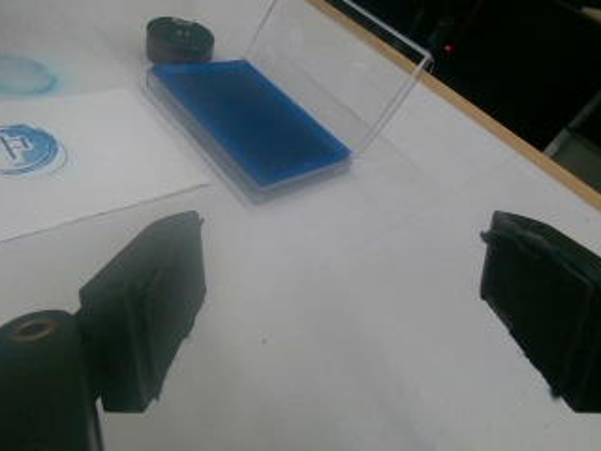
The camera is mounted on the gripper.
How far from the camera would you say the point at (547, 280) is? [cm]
Around 7.6 centimetres
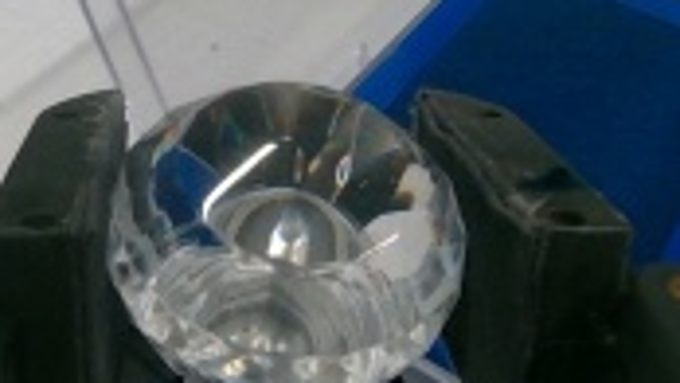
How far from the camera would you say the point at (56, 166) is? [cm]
Around 8.9 centimetres
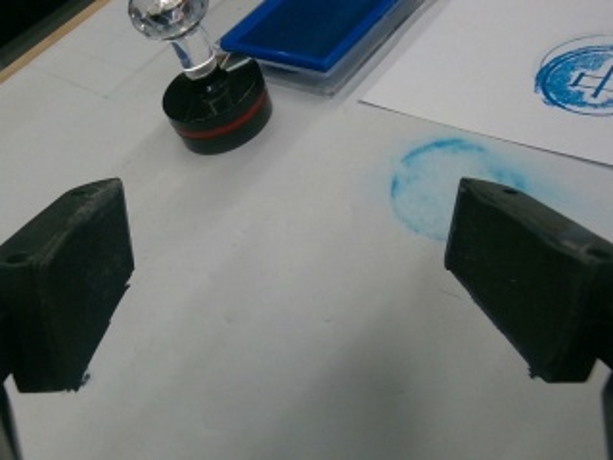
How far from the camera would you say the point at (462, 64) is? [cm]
Around 20.0 centimetres
